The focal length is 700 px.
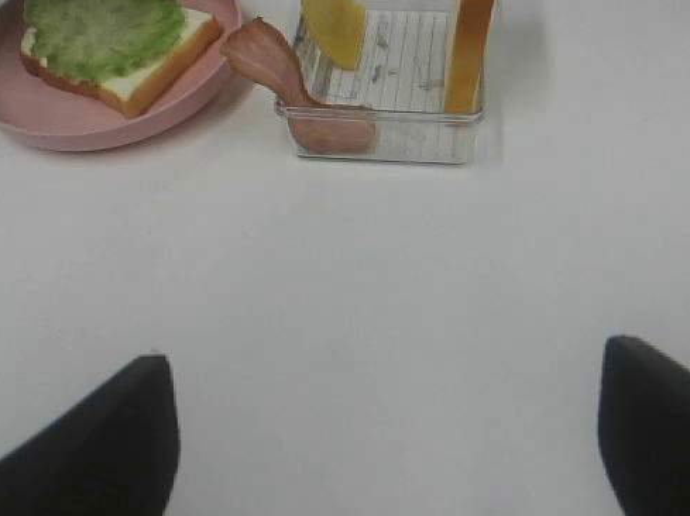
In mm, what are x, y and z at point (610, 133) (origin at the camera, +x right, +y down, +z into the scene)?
(181, -85, 471)

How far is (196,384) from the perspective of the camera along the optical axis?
38.5 centimetres

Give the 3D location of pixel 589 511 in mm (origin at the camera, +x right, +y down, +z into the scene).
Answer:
(113, 116, 331)

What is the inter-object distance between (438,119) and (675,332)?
7.18 inches

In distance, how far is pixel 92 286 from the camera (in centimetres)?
42.8

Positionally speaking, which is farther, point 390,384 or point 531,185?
point 531,185

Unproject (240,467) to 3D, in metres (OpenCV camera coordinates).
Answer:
(-0.051, 0.102, 0.357)

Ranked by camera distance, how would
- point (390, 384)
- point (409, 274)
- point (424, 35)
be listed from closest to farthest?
point (390, 384) → point (409, 274) → point (424, 35)

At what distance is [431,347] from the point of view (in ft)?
1.27

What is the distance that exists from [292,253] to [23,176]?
0.651 feet

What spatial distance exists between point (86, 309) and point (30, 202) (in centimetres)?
10.1

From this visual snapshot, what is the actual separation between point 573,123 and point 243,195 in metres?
0.23

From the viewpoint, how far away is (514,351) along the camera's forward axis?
0.38 meters

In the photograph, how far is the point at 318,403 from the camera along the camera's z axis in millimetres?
373

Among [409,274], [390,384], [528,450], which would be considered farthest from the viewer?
[409,274]

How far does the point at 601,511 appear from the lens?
0.33 metres

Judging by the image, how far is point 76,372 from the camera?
1.297 ft

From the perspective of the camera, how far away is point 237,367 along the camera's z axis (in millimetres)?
389

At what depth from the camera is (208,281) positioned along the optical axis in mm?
423

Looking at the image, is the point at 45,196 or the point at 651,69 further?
the point at 651,69

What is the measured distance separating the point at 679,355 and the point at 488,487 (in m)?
0.13

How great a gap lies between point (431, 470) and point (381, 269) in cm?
12.0

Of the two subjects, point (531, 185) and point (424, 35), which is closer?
point (531, 185)
